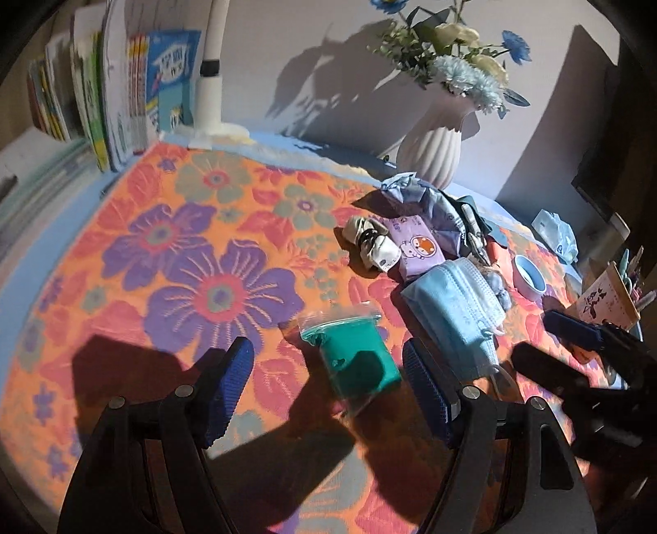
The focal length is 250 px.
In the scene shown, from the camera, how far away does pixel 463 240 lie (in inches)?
8.76

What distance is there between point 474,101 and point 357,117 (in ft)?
0.73

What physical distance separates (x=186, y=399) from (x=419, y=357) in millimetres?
91

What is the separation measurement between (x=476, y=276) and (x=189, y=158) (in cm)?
34.0

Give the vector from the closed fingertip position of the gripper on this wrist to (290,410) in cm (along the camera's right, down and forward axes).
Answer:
(-2.0, 4.5, 0.0)

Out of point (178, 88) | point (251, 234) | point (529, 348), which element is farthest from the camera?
point (178, 88)

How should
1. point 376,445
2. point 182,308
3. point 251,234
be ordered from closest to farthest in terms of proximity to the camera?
point 376,445
point 182,308
point 251,234

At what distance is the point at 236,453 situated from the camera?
0.349ft

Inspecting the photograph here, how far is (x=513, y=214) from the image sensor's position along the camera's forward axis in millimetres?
452

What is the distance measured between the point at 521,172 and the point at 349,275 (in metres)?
0.51

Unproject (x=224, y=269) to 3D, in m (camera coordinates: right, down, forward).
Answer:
(-0.079, -0.004, 0.185)

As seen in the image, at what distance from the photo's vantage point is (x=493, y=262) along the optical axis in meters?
0.25

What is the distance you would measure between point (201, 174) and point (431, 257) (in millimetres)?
265

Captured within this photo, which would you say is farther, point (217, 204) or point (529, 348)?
point (217, 204)

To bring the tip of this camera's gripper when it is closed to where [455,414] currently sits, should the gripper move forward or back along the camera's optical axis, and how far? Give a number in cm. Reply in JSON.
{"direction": "back", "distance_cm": 6.7}

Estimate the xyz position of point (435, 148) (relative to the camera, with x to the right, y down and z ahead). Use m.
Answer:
(0.144, -0.166, 0.281)

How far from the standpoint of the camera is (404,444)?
12.7 cm

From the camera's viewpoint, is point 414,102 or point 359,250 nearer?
point 359,250

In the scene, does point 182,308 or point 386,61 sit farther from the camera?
point 386,61

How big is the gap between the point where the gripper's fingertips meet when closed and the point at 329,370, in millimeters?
20

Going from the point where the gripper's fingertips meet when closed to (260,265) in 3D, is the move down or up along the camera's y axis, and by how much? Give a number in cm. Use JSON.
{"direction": "up", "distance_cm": 4.1}

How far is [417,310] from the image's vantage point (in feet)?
0.61

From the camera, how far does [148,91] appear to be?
0.23m

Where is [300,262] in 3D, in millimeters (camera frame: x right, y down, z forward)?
(-21, -9, 206)

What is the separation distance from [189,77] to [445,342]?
0.55 meters

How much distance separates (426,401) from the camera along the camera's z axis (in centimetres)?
8.1

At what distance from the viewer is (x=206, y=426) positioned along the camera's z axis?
0.06 metres
